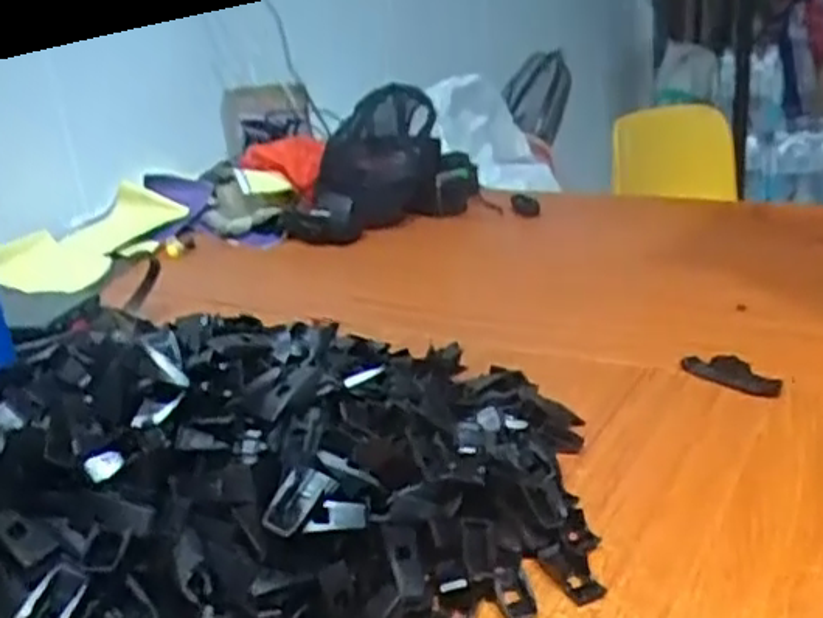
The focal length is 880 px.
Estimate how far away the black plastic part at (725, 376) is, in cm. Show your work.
Opposite edges: (682, 358), (781, 391)
Real span ≈ 7.7 cm
Span in the image = √((781 - 682)² + (391 - 358)²) = 104 px
Depth = focal length · real span / span in the image = 880 · 7.7 / 104 = 65.2 cm
